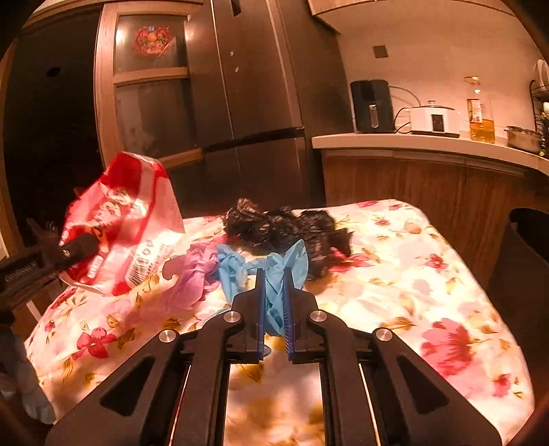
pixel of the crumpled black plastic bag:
x=285, y=226
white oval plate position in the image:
Not in the image.
